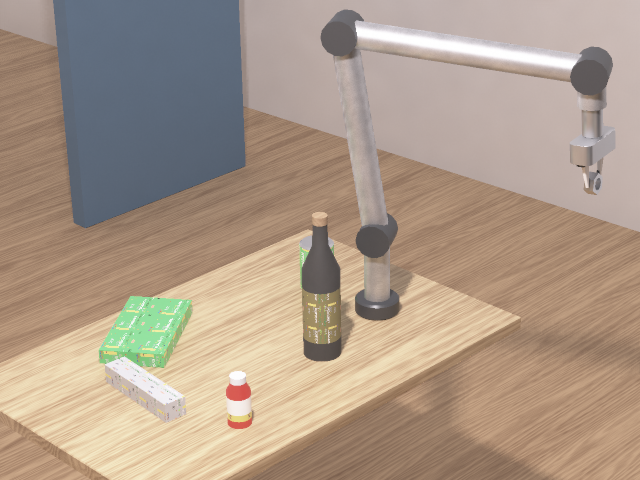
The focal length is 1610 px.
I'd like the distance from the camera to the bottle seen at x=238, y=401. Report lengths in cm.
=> 294 cm.
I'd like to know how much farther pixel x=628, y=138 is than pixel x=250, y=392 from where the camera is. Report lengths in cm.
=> 252 cm.
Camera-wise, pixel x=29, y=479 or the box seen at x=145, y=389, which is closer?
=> The box seen at x=145, y=389.
